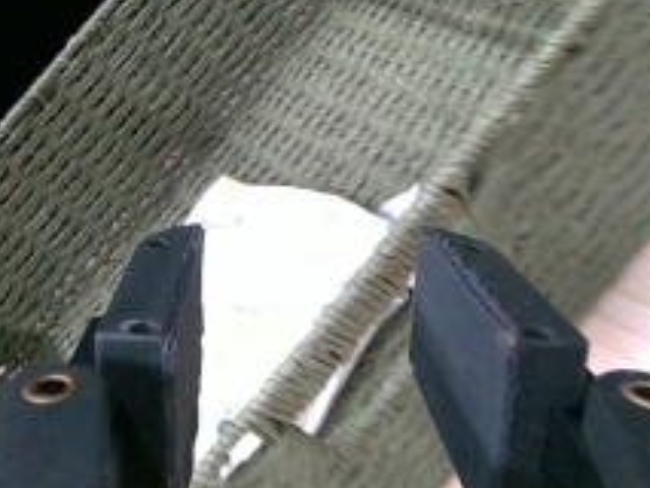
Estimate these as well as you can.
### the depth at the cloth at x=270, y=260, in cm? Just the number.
32.7

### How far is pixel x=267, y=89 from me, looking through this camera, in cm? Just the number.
43.9

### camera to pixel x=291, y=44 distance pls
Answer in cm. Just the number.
44.1

